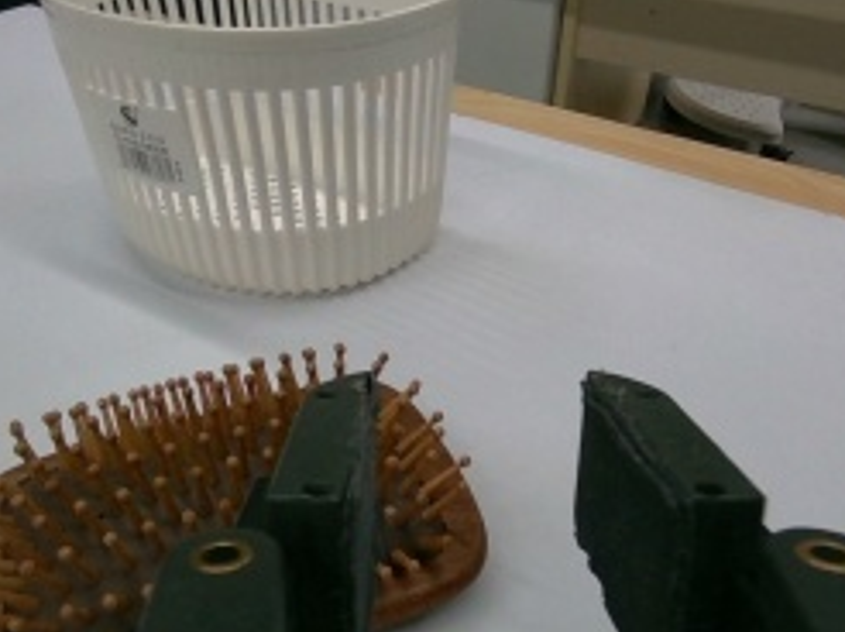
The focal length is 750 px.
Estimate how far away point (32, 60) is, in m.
0.503
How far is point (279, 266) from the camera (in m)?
0.278
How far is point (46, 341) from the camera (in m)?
0.270
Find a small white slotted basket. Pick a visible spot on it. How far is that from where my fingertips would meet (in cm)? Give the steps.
Where the fingertips would meet: at (472, 431), depth: about 11.2 cm
Small white slotted basket: at (262, 84), depth: about 23.0 cm
Forward = object depth - fingertip depth = 23.0 - 11.2 = 11.8 cm
Right of the fingertips: about -5.5 cm
Down from the fingertips: about -10.0 cm
Distance = sqrt(forward^2 + right^2 + down^2) = sqrt(11.8^2 + (-5.5)^2 + (-10.0)^2) = 16.4 cm
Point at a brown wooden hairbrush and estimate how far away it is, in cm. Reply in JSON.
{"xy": [29, 592], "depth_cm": 17.6}
